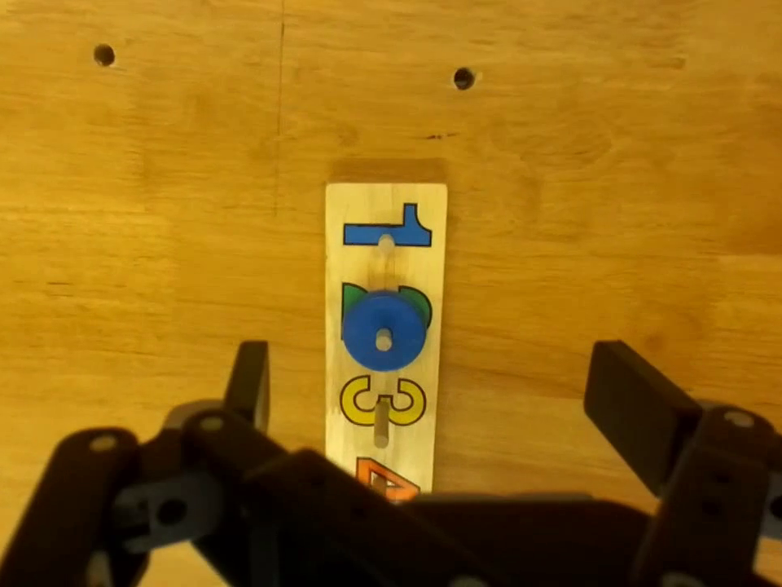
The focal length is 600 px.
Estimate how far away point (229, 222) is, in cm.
28.4
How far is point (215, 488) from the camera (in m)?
0.11
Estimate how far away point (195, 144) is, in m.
0.28
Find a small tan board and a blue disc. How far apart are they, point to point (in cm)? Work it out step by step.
Small tan board: at (384, 217), depth ≈ 26.9 cm
Blue disc: at (384, 312), depth ≈ 26.8 cm
Offset across the image ≈ 4.3 cm
Depth offset = 26.9 − 26.8 = 0.1 cm
Straight-line distance = √(offset across the image² + depth offset²) = √(4.3² + 0.1²) = 4.3 cm
